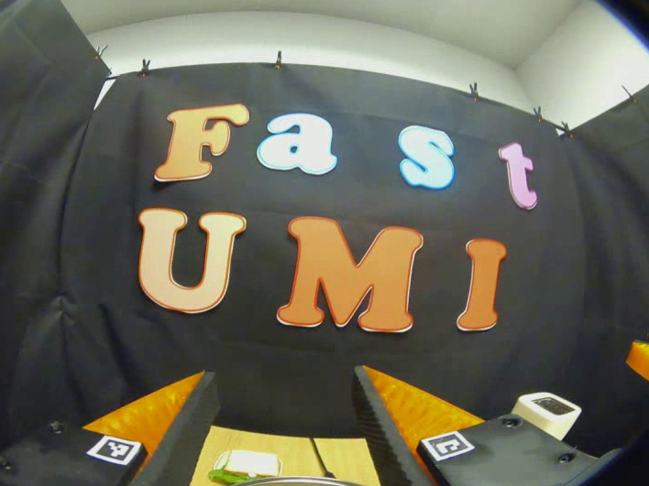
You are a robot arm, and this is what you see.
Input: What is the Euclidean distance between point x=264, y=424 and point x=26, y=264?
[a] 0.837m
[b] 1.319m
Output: a
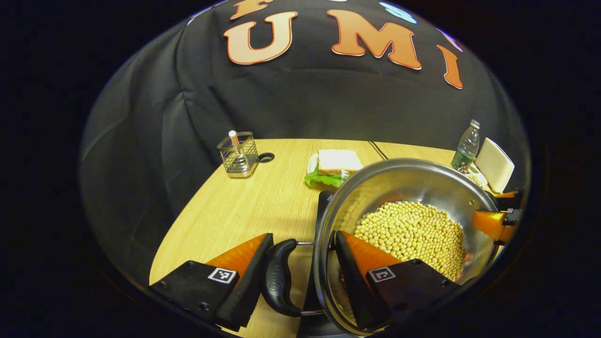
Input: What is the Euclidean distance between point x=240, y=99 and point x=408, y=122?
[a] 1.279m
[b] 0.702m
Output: b
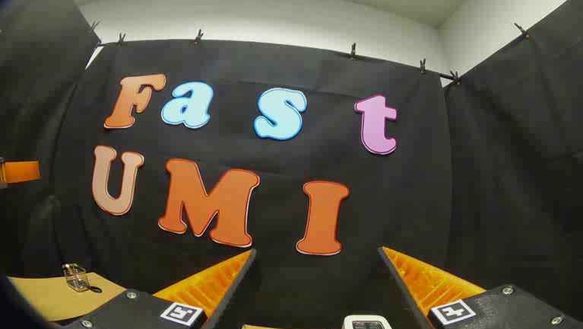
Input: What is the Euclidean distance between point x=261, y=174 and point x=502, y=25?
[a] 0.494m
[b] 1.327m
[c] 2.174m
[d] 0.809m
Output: c
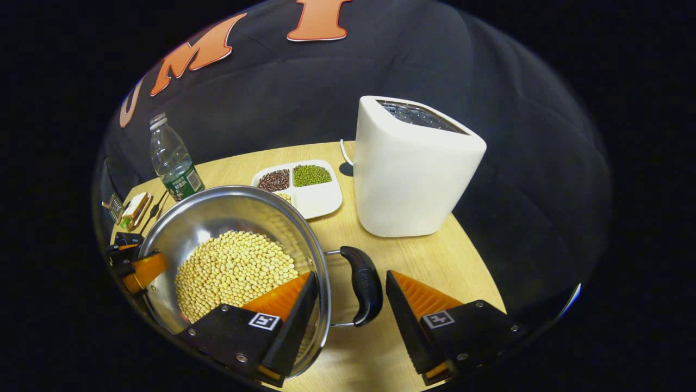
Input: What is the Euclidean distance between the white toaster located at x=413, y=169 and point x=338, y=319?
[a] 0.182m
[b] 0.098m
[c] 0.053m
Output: a
